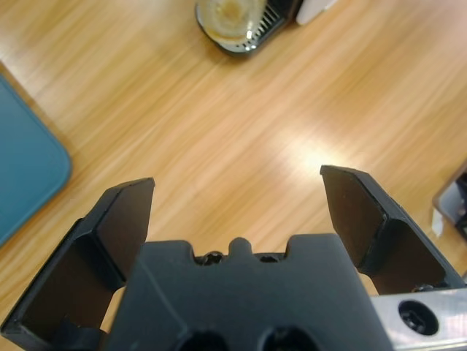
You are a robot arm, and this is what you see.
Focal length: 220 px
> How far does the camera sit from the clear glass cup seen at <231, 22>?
Roughly 7.9 in
